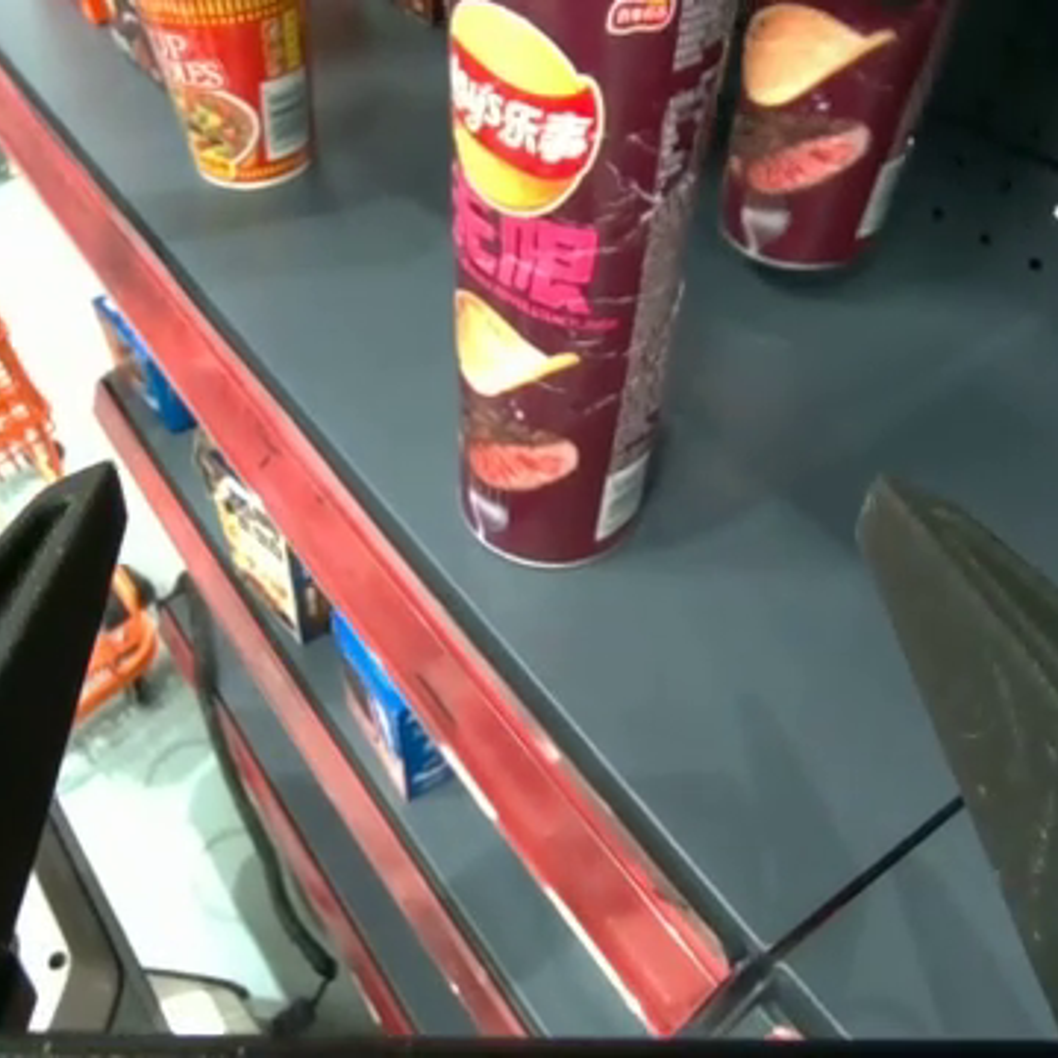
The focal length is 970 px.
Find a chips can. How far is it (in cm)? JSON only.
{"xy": [230, 72], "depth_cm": 45.1}
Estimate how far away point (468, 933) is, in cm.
66.6
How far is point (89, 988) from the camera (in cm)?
37.8
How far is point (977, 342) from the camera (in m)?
0.396
